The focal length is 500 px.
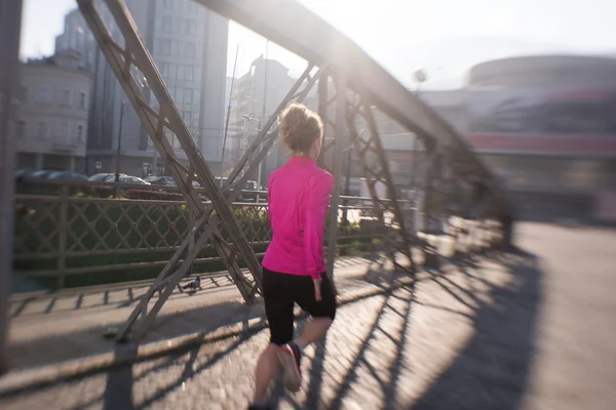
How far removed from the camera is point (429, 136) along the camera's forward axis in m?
9.32

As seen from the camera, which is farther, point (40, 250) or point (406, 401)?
point (40, 250)

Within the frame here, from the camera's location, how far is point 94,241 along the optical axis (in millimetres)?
6902

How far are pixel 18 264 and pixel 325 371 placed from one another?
3.28 meters

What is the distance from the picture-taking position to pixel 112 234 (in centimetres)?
677

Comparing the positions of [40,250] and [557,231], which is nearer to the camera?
[40,250]

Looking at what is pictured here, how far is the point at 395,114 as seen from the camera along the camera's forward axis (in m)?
7.85

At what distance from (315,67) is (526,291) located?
17.6 ft

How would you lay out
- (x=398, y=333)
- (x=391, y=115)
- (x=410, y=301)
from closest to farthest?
(x=398, y=333)
(x=410, y=301)
(x=391, y=115)

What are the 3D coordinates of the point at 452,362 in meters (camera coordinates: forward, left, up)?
(4.37, -1.26, -1.38)

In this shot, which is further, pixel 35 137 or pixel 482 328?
pixel 482 328

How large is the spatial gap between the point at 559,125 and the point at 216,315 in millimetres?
27515

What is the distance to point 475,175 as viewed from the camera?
41.7ft

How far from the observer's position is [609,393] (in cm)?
388

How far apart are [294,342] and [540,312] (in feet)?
16.8

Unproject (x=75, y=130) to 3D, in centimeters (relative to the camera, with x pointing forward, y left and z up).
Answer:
(693, 321, 103)

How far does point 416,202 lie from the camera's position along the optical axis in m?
11.8

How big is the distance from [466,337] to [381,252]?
19.7ft

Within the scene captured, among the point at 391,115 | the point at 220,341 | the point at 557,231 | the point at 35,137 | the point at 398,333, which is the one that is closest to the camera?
the point at 35,137

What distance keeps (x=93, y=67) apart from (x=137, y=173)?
1175cm

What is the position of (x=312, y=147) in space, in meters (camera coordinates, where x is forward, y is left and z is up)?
(2.97, -0.03, 0.34)

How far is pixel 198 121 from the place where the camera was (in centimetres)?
4597

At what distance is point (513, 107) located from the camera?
2670 cm
